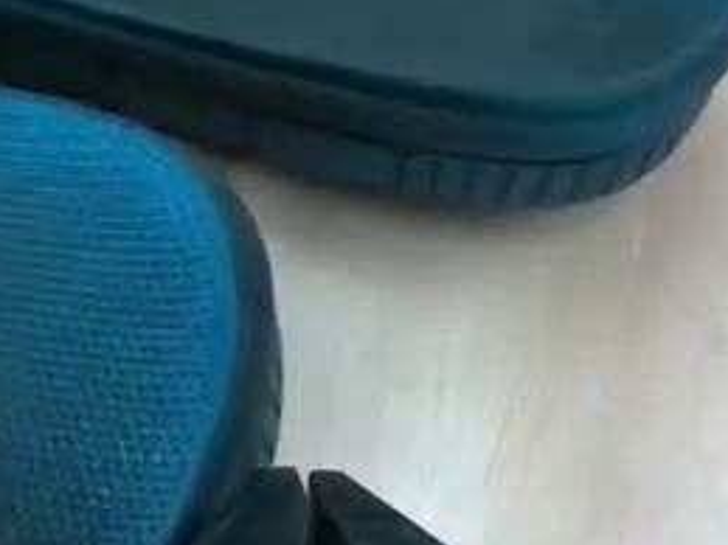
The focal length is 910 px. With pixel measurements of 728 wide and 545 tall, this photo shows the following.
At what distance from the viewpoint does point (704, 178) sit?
0.535 feet

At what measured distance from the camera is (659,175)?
0.532 feet

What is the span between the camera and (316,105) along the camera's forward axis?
0.13m

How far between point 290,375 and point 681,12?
7.5 cm

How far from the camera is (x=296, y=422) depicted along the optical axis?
0.440 feet

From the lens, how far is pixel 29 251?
4.24 inches

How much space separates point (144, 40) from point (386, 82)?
0.113ft

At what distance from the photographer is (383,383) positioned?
0.456ft

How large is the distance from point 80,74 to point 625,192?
9.0 cm

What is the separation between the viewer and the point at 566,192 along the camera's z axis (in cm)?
14.1

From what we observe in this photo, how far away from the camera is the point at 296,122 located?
134 mm

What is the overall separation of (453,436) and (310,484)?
0.04 m

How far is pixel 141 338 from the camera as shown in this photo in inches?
4.06

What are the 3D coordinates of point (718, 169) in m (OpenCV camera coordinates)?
(0.058, -0.017, 0.164)

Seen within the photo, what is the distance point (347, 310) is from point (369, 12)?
0.04 m

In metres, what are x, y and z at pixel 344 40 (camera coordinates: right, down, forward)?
(-0.003, -0.032, 0.130)

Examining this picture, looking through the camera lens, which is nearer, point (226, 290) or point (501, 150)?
point (226, 290)

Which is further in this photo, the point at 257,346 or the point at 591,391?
the point at 591,391

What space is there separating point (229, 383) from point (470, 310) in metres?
0.06

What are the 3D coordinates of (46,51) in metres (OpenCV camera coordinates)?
(-0.047, -0.033, 0.132)

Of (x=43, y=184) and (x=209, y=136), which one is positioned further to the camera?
(x=209, y=136)
